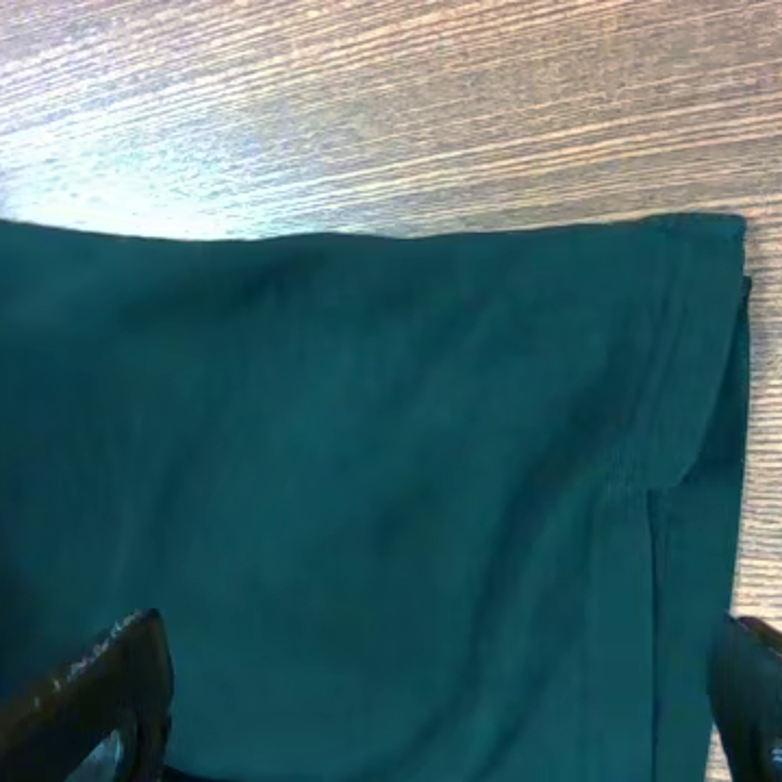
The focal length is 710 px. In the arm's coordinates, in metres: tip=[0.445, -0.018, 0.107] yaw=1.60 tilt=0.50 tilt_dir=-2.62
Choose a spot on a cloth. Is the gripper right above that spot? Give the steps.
Cloth: pixel (363, 446)
Going straight down, the gripper lands at: (556, 511)
Error right in the image: about -0.062 m
Error up in the image: about 0.018 m
Image right, in the arm's axes = (cos(yaw), sin(yaw)) = (cos(1.60), sin(1.60)) = (-0.029, 1.000)
Image up, in the arm's axes = (-sin(yaw), cos(yaw)) = (-1.000, -0.029)
Move = error right * image right + error up * image up = -0.062 * (-0.029, 1.000) + 0.018 * (-1.000, -0.029) = (-0.016, -0.063) m
New position = tip + move = (0.445, -0.018) + (-0.016, -0.063) = (0.429, -0.081) m
Distance to move = sqrt((-0.016)^2 + (-0.063)^2) = 0.065 m
Lined up (within 0.02 m)? 0.065 >= 0.02, so no
